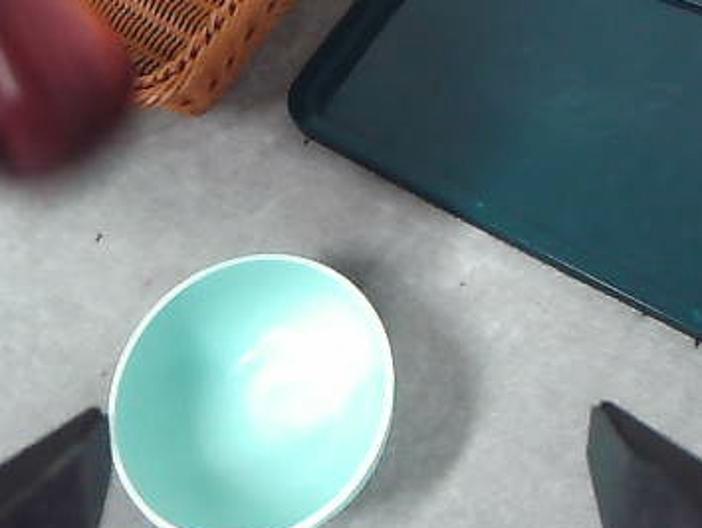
* **camera-to-teal bowl at (252, 399) distance:** 41.5 centimetres
* **camera-to-pixel (286, 316) distance:** 40.7 centimetres
* **camera-to-plum at (24, 64) distance:** 22.1 centimetres
* **camera-to-dark flat tray at (613, 124) distance:** 42.8 centimetres
* **camera-to-pixel (225, 268) distance:** 38.5 centimetres
* **camera-to-pixel (655, 286) distance:** 38.8 centimetres
* **pixel (22, 24) depth from viewpoint:** 22.3 centimetres
* **pixel (52, 163) range from camera:** 23.2 centimetres
